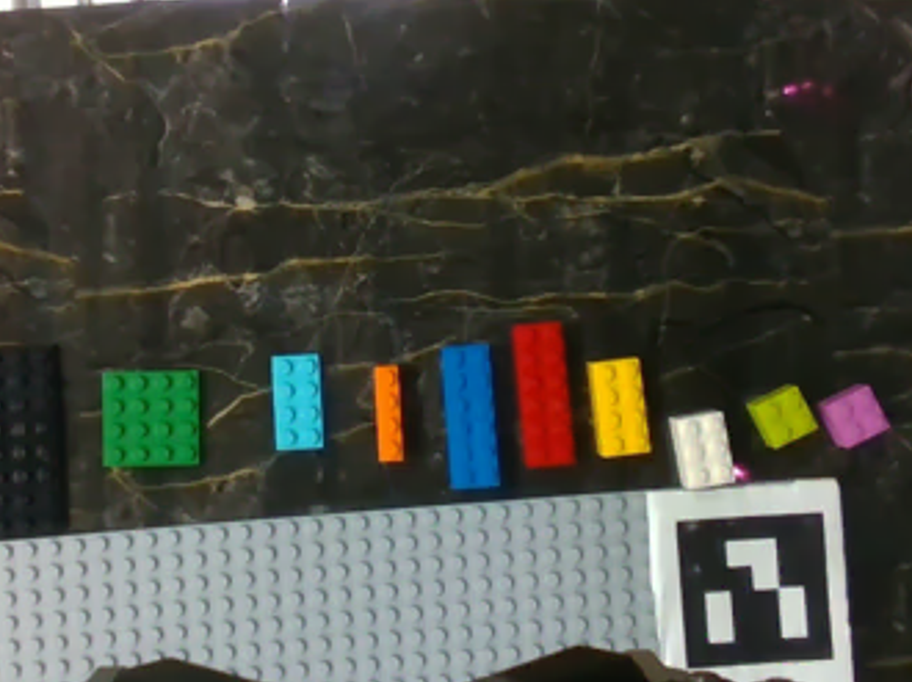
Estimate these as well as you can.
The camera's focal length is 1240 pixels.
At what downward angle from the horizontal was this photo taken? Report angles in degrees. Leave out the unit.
86
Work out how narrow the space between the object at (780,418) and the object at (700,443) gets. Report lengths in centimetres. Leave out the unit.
1
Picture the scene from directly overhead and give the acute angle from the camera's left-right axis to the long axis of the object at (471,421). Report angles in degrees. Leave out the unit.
87
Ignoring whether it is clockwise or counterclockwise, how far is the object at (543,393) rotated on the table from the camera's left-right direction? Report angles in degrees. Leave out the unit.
86
